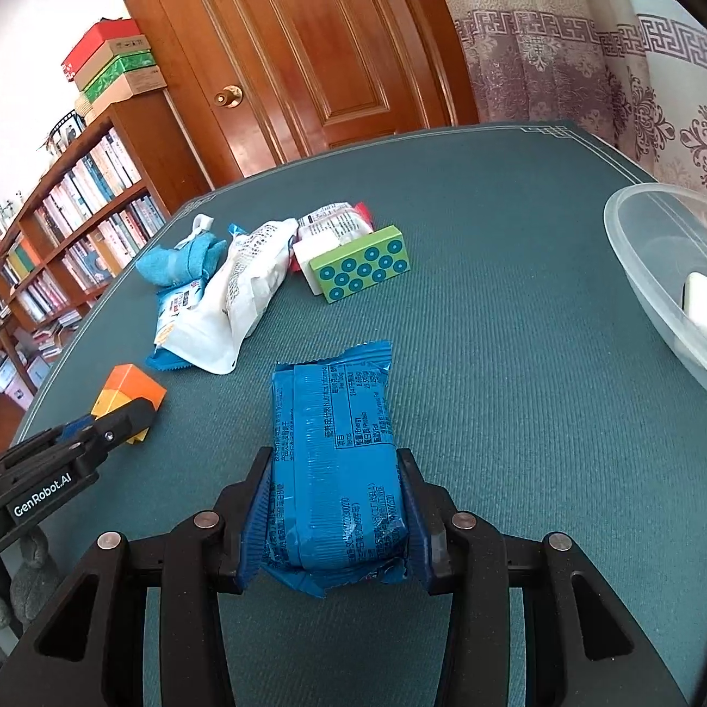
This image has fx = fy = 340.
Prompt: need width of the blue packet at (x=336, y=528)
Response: Roughly 40mm.

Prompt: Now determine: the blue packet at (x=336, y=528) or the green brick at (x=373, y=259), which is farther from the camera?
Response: The green brick.

